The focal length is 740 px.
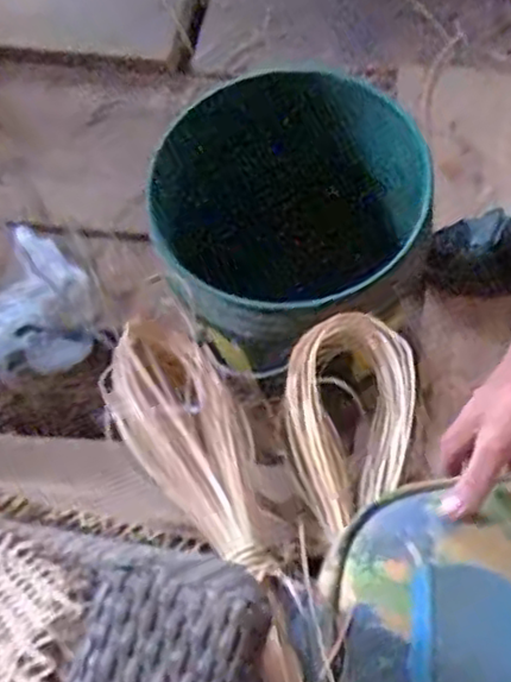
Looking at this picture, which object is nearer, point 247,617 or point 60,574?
point 247,617

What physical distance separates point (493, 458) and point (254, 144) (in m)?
0.46

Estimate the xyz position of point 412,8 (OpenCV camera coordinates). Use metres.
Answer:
(0.262, -0.539, 1.274)

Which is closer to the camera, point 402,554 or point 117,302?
point 402,554

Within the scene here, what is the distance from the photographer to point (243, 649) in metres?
0.34

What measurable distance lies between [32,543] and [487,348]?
0.65m

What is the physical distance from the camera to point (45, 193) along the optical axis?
116.1 cm

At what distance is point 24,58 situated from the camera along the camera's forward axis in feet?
4.22

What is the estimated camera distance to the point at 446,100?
1.19m

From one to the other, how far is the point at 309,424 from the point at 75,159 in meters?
0.74

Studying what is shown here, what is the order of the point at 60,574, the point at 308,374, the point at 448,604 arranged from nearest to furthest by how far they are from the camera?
the point at 448,604 → the point at 60,574 → the point at 308,374

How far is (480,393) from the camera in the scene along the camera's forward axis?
529 millimetres

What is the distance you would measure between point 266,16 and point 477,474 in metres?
1.00

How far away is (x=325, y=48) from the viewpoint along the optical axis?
48.43 inches

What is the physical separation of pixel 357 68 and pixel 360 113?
0.44m

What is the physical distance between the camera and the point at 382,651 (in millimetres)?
456

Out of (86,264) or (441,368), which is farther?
(86,264)

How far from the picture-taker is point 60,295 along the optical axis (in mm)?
1088

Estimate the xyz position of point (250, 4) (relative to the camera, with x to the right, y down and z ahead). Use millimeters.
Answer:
(-5, -546, 1294)

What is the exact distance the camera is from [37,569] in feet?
1.65

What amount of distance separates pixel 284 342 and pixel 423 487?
27.7 cm

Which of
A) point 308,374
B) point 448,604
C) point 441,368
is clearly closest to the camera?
point 448,604

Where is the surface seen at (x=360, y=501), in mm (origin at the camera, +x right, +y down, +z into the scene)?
(89, 136, 606)
